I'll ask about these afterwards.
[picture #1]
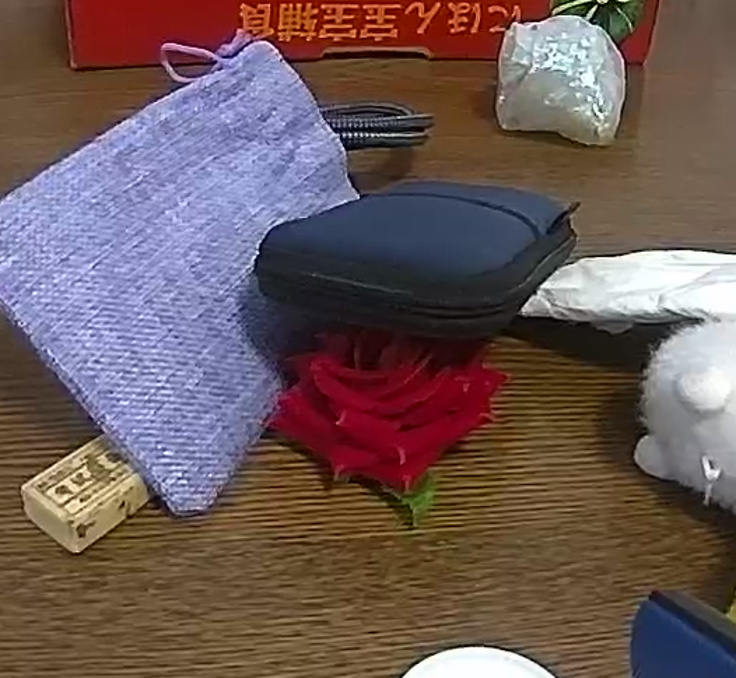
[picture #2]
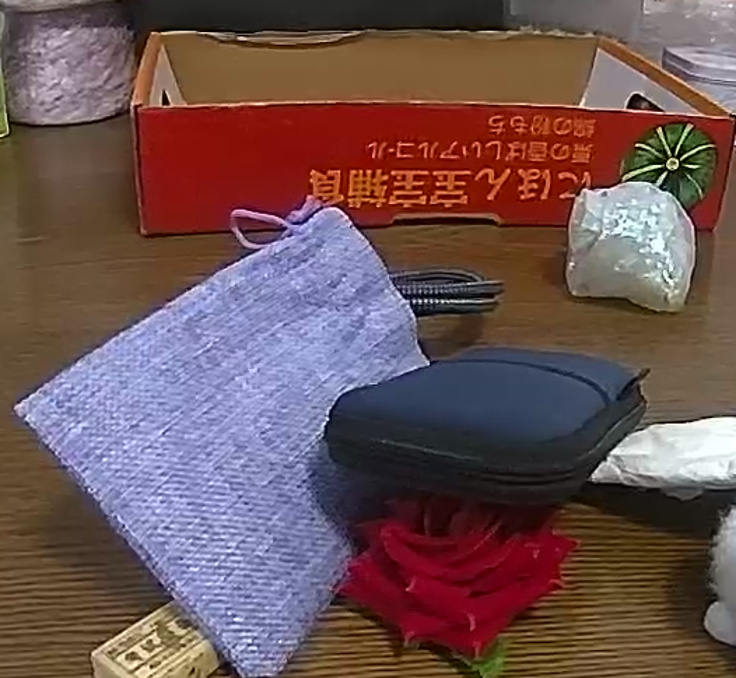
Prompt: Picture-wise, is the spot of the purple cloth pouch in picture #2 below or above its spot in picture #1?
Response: below

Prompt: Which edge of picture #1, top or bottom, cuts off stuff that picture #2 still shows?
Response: top

